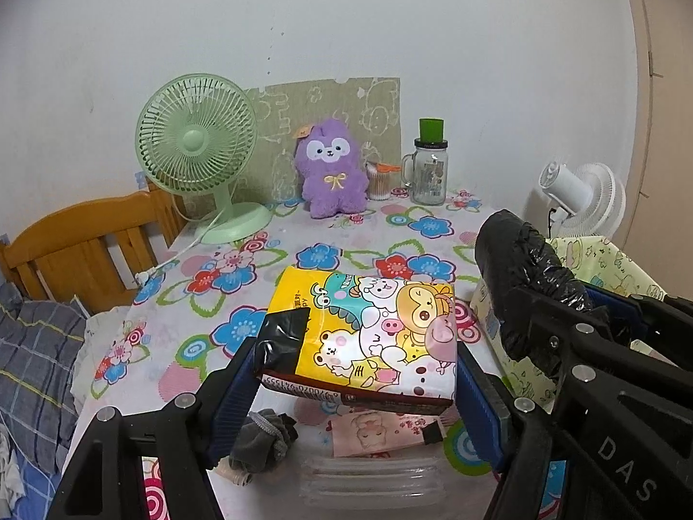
Q: Destination is the purple plush. Moving the yellow cartoon-print tissue pack there: closer to the camera or farther from the camera?
A: farther
Q: Is the pink packet a place that the white fan at column 591, row 197 reaches by moving closer to the camera or farther from the camera?
A: closer
Q: From the yellow cartoon-print tissue pack, is the white fan at column 591, row 197 down or up in the frame?
A: up
